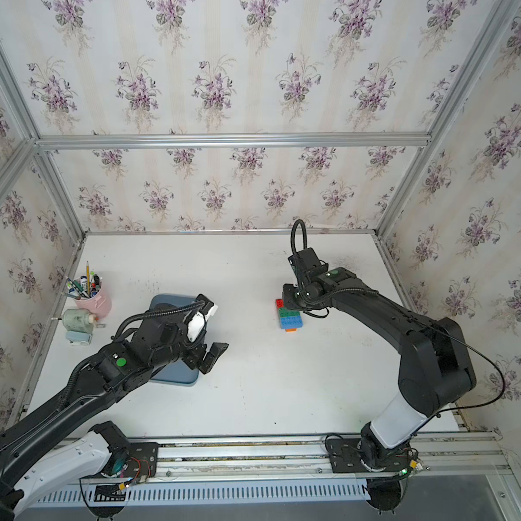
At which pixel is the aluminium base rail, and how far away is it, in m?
(268, 471), 0.740 m
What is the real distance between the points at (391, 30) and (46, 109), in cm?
94.1
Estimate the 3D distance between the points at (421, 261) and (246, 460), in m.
0.834
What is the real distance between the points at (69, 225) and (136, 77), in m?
0.604
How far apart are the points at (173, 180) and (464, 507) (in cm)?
116.3
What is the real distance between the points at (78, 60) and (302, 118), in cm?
63.6
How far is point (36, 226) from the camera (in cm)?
101.3
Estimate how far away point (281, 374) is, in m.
0.899
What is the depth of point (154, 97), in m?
0.902
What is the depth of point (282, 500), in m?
0.707
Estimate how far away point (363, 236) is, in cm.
126.1
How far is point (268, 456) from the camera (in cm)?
76.4
